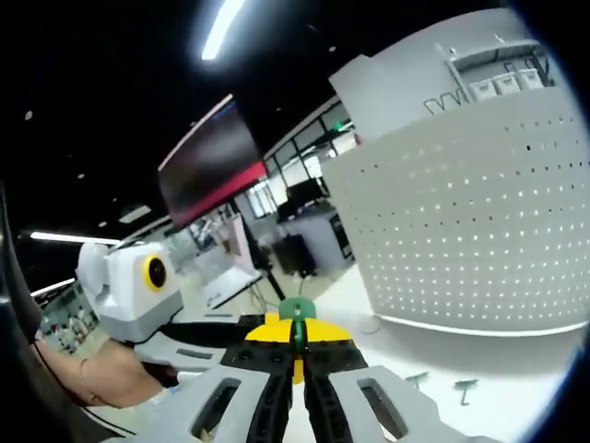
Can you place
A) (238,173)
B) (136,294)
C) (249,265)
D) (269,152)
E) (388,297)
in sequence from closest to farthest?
(136,294) → (388,297) → (238,173) → (249,265) → (269,152)

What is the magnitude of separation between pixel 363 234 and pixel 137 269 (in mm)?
337

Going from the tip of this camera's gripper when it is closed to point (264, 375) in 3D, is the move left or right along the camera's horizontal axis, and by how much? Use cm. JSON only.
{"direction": "left", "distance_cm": 2.3}

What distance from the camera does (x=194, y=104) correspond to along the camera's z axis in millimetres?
2048

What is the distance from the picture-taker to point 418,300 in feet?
0.990

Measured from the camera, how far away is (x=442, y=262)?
9.45 inches

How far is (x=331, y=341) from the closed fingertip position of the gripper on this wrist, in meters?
0.050

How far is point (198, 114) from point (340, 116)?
262.0 cm

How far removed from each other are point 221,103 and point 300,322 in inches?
28.81

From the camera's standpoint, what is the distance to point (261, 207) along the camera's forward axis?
5.598 meters

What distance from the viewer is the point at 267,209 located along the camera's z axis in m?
5.544

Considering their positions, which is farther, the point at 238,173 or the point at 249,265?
the point at 249,265

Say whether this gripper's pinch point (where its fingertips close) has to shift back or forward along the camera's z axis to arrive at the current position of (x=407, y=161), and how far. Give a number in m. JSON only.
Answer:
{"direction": "forward", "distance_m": 0.097}

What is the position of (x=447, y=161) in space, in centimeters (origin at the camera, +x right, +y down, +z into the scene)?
(18.5, -8.3, 18.1)

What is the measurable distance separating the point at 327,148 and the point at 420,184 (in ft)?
13.494

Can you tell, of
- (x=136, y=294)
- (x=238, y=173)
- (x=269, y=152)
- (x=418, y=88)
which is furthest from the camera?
(x=269, y=152)

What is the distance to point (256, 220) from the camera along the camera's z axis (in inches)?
210.03

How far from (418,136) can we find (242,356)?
27.7 cm

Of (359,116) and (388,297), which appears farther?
(359,116)

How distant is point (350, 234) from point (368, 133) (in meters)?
2.635

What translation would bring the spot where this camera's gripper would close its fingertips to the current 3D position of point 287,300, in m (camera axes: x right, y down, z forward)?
(-0.019, -0.006, 0.001)

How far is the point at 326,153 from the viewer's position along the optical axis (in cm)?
404.7

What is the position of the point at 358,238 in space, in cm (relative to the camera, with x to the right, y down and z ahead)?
(11.3, 1.9, 36.1)

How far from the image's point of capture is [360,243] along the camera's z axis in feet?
1.183

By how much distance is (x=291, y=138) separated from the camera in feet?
14.913

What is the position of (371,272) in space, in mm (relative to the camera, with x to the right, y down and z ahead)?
(147, 90, 372)
